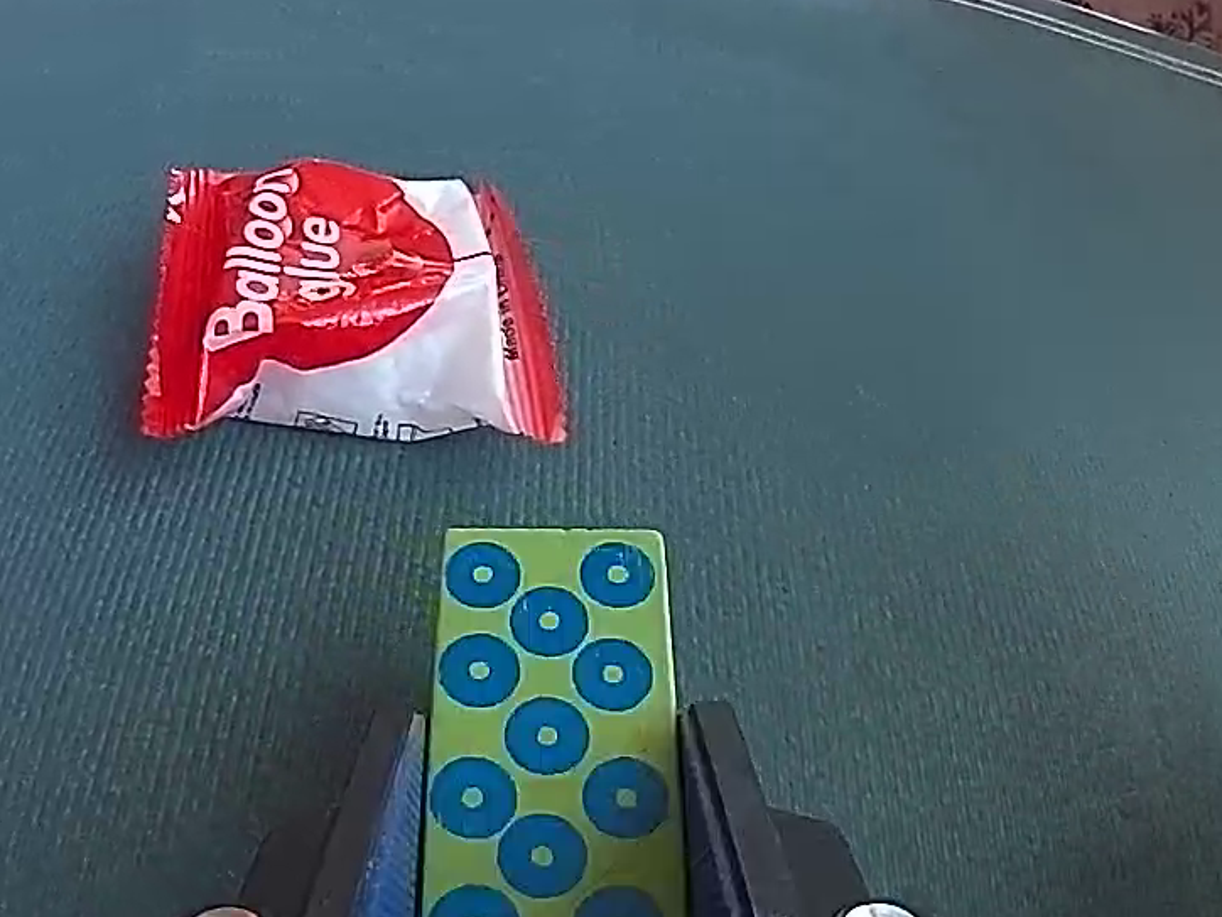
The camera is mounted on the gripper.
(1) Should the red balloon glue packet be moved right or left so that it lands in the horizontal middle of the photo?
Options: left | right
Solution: right
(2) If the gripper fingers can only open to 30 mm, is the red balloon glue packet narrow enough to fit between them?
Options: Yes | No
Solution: No
